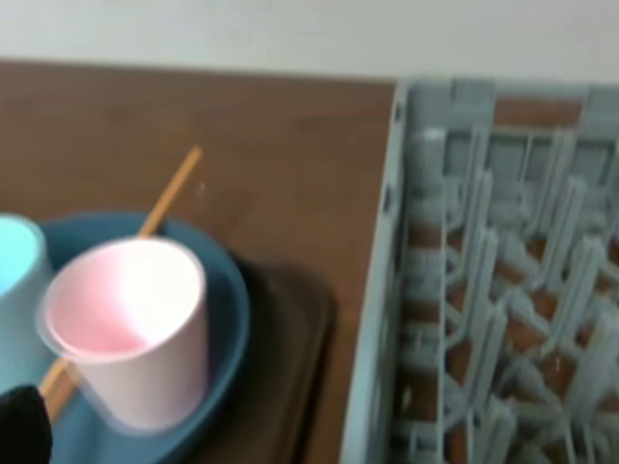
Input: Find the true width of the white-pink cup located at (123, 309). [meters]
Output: Best guess: 0.071 meters.
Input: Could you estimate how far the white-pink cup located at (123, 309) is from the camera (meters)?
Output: It's roughly 0.319 meters from the lens.
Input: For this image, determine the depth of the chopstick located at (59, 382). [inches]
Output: It's roughly 12.5 inches from the lens.
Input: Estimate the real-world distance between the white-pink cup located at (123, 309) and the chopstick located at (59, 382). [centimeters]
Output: About 5.2 centimeters apart.
